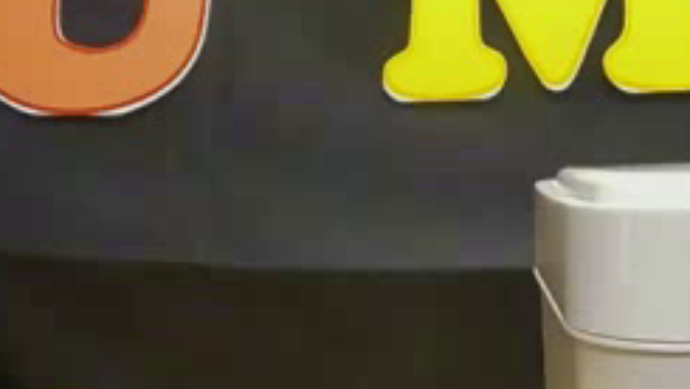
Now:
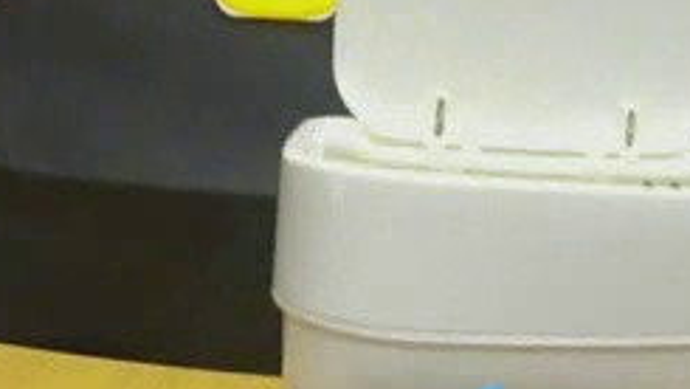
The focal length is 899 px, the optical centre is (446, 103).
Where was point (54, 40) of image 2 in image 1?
[230, 139]
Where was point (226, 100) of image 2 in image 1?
[407, 184]
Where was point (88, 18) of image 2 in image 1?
[261, 115]
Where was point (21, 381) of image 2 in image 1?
out of view
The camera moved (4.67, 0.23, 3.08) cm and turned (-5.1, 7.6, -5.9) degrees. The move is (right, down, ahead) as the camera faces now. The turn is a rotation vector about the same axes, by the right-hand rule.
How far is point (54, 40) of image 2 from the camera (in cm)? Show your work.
Same point in image 1: (230, 139)
Lens distortion: too large to triangulate
Depth ≈ 70.9 cm
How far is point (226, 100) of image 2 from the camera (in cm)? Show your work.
Same point in image 1: (407, 184)
Lens distortion: too large to triangulate
Depth ≈ 72.0 cm
